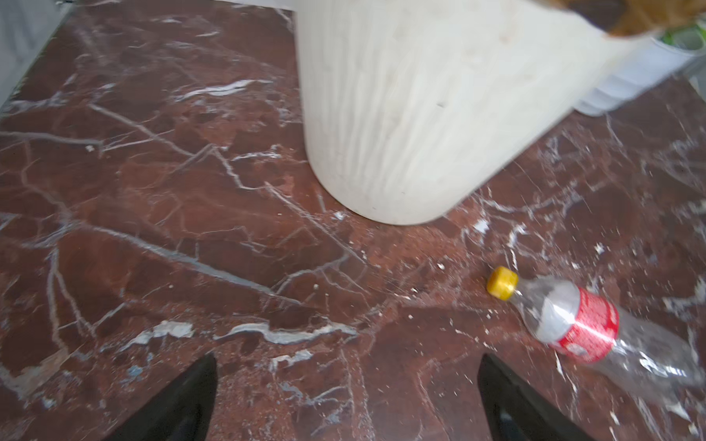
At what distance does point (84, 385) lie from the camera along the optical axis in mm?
200

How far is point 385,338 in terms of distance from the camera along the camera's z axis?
0.825 ft

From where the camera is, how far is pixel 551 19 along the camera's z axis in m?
0.107

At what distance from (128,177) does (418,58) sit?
30.8cm

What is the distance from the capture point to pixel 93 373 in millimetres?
203

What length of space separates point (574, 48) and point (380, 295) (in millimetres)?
217

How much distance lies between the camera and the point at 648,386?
225mm

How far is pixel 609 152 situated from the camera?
16.58 inches

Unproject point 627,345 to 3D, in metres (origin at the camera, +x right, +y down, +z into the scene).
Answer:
(0.229, 0.098, 0.226)

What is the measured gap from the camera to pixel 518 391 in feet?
0.245

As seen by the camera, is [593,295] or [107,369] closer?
[107,369]

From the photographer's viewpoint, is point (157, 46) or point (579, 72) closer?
point (579, 72)

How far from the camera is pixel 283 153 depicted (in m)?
0.319

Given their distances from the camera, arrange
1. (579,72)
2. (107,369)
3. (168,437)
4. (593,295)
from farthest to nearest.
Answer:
(593,295), (107,369), (579,72), (168,437)

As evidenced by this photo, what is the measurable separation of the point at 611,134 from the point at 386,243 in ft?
1.445

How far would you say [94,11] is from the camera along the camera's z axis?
367mm

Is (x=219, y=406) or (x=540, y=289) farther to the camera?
(x=540, y=289)

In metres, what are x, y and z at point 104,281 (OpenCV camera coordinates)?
(-0.223, 0.051, 0.231)

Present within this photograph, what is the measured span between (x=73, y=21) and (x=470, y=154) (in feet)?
1.766

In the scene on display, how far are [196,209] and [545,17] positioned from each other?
0.981ft

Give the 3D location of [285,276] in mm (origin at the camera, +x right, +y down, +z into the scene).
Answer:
(-67, 52, 259)

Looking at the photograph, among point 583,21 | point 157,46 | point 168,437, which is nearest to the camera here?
point 168,437

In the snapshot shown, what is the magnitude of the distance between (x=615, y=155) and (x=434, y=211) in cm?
36.1
